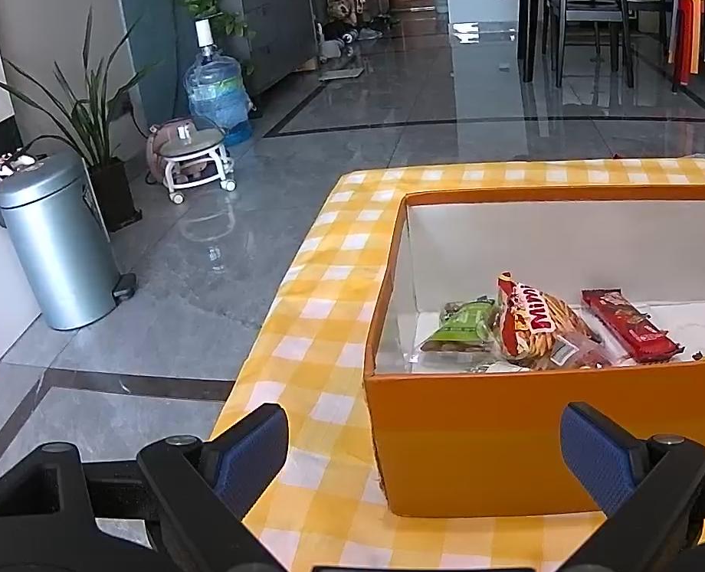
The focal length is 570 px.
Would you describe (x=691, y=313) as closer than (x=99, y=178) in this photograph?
Yes

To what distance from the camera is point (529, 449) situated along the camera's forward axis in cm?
26.8

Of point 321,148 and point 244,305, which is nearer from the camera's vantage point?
point 244,305

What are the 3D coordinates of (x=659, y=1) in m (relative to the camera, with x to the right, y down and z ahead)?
(1.825, -1.758, 2.810)

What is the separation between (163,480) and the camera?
0.086 m

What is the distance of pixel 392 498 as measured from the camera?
0.309 metres

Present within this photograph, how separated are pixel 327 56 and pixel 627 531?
13.902 feet

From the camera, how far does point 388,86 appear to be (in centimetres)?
302.2

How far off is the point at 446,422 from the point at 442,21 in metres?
5.146

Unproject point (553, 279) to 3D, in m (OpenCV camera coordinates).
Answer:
(0.163, -0.005, 0.446)

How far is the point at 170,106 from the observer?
8.232 feet

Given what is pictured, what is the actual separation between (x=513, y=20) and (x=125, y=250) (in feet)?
12.295

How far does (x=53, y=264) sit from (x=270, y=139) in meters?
1.352

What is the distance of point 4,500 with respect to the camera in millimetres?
75

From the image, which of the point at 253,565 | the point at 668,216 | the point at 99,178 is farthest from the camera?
the point at 99,178

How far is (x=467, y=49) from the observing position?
145.75 inches

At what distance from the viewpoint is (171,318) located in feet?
4.299

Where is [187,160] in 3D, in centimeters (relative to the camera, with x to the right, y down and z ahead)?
(-59.0, -43.7, 193.3)

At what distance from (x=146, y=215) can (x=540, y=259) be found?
1.714 metres

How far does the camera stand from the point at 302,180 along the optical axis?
6.384 feet

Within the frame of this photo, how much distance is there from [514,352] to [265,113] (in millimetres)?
2705

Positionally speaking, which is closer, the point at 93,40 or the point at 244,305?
the point at 244,305

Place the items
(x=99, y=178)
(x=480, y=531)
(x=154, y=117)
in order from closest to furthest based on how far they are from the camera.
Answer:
(x=480, y=531) < (x=99, y=178) < (x=154, y=117)
